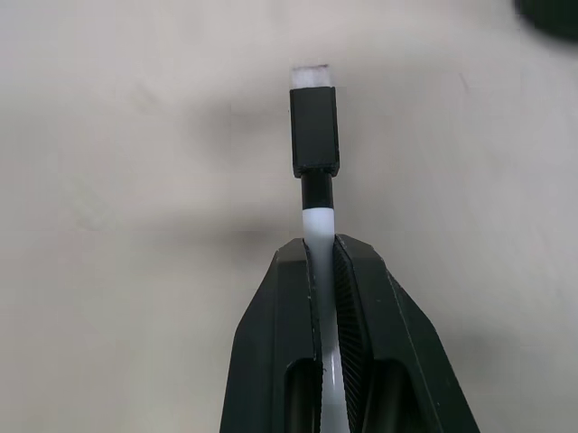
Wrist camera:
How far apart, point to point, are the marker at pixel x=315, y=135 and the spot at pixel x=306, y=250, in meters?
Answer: Just about 0.031 m.
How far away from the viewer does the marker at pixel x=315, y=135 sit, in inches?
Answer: 3.7 in or so.
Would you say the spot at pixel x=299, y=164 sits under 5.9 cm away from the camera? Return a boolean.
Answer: False
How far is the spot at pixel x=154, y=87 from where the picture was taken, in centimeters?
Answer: Looks like 13.2 cm.
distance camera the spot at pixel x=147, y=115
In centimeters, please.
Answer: 13.0 cm or so.
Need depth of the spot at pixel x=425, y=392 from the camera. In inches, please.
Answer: 2.2 in.
